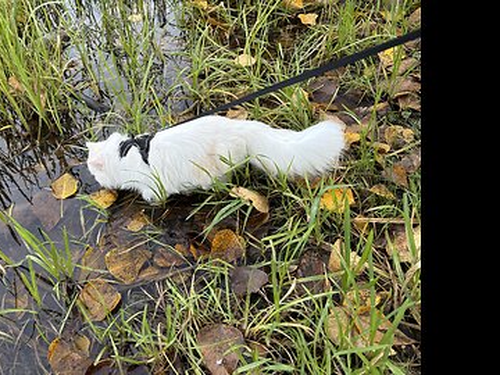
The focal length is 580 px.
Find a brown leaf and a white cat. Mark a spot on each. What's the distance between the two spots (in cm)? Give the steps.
Brown leaf: at (127, 263), depth ≈ 136.2 cm
White cat: at (209, 154), depth ≈ 137.0 cm
Offset across the image ≈ 31.9 cm
Depth offset = 137.0 − 136.2 = 0.8 cm
Straight-line distance = √(offset across the image² + depth offset²) = √(31.9² + 0.8²) = 31.9 cm
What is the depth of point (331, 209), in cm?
130.7
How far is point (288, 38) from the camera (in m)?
1.832
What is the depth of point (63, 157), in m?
1.636
